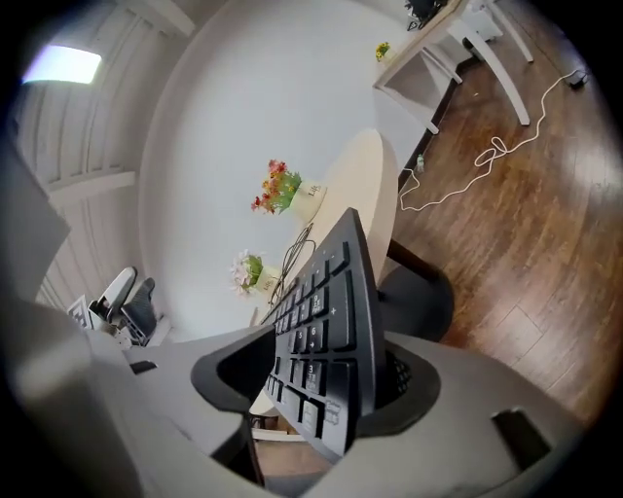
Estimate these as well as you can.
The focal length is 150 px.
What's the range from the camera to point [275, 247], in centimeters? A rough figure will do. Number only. 155
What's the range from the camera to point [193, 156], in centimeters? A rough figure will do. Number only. 104
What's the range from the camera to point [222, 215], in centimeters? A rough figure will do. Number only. 135
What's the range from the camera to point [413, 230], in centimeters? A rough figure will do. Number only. 102
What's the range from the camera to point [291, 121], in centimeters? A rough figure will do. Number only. 101
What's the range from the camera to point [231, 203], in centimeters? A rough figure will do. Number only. 130
